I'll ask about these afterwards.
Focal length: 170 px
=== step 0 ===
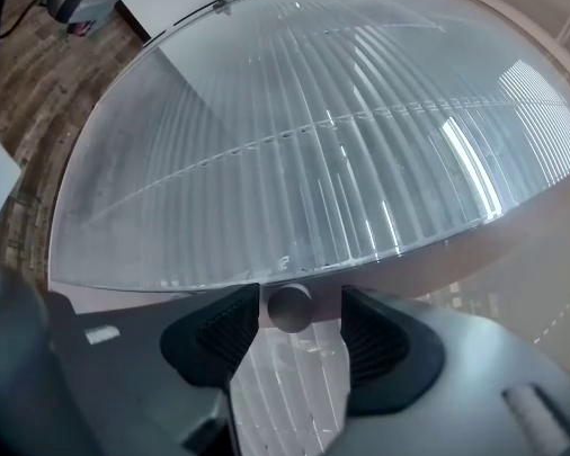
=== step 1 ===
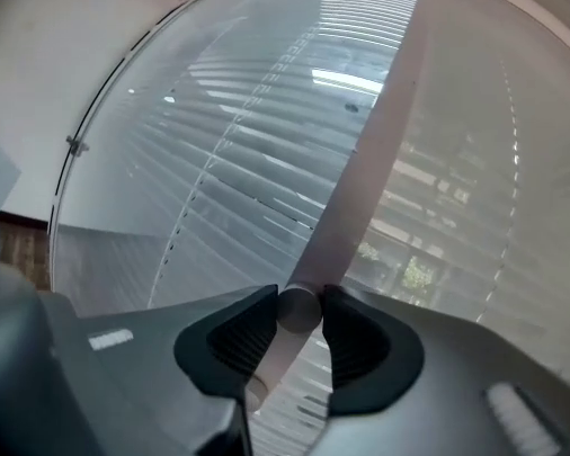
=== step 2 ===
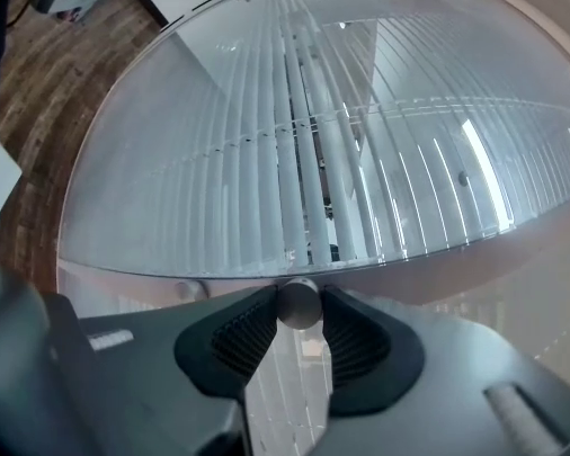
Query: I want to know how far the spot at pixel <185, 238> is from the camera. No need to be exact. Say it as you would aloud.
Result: Eighteen centimetres
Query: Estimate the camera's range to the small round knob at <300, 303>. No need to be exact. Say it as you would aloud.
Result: Eleven centimetres
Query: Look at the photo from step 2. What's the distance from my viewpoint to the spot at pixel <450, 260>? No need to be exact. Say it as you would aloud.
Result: Eight centimetres
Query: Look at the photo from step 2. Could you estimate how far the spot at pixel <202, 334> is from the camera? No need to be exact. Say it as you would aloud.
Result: Five centimetres
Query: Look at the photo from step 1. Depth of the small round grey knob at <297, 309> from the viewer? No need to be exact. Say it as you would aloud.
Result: Eleven centimetres
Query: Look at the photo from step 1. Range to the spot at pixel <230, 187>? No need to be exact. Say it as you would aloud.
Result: Seventeen centimetres
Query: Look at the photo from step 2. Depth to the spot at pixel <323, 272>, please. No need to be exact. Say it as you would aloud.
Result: Twelve centimetres
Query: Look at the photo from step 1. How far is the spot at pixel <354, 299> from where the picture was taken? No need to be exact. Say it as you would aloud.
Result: Eight centimetres
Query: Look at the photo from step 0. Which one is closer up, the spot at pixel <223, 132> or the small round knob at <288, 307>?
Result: The small round knob at <288, 307>
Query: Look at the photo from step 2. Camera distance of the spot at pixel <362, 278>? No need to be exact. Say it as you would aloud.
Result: Ten centimetres
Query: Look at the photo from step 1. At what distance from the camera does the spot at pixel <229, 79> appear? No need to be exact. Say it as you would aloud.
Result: Nineteen centimetres
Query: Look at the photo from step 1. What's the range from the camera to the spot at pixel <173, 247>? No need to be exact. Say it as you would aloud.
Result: Nineteen centimetres
